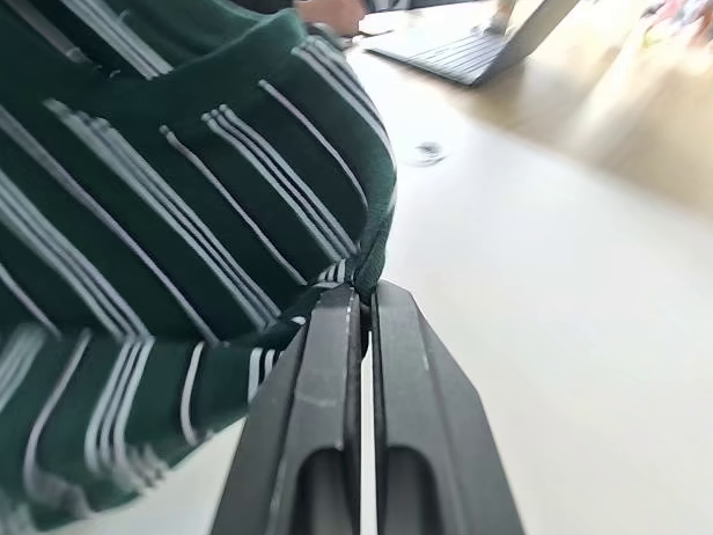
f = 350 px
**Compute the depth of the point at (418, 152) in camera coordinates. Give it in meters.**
~0.387 m.

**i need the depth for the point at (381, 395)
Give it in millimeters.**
~60 mm.

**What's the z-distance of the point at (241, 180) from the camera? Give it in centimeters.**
~13.9 cm.

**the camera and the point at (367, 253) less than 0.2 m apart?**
Yep.

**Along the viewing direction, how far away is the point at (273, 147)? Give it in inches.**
~5.5 in.

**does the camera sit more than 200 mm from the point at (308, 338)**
Nope.

